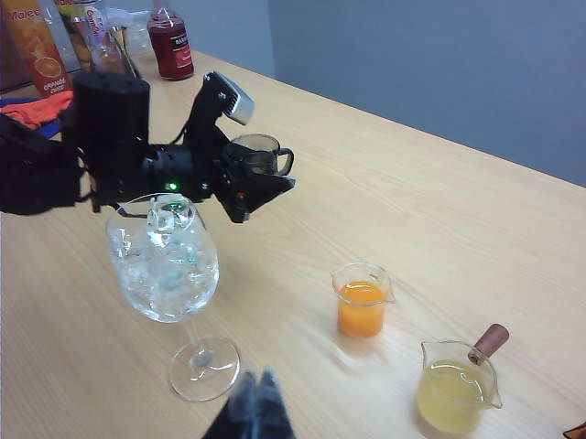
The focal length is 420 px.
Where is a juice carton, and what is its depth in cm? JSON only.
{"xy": [36, 46], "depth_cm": 90.9}
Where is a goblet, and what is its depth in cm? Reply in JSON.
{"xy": [169, 265], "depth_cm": 30.8}
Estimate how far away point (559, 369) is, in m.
0.410
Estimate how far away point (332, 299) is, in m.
0.494
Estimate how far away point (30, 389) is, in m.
0.425
